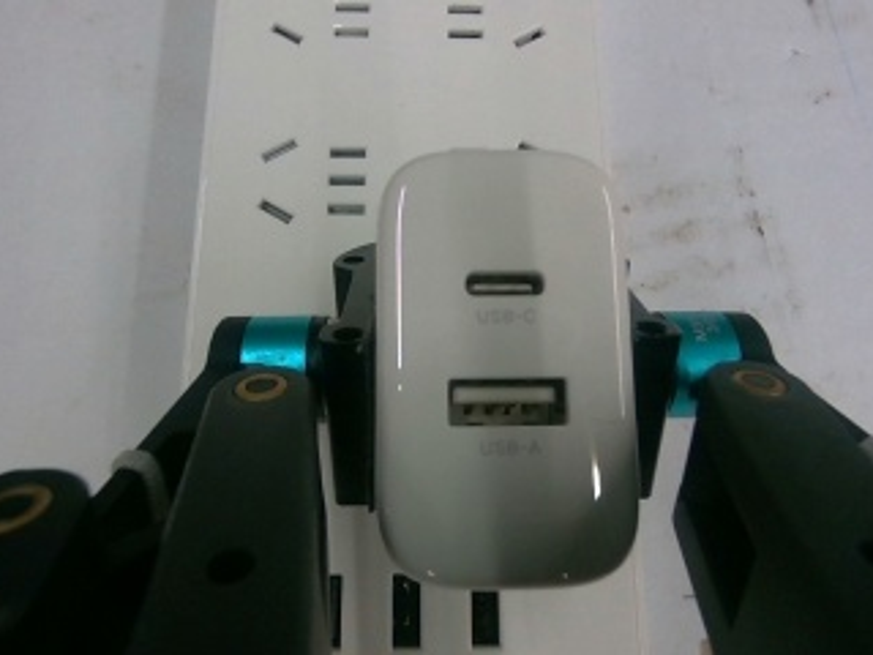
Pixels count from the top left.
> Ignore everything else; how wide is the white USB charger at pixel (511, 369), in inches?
Somewhere near 1.2 inches.
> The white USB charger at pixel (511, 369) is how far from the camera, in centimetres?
7.2 centimetres.
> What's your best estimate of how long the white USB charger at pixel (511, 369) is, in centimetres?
I'd guess 5.4 centimetres.
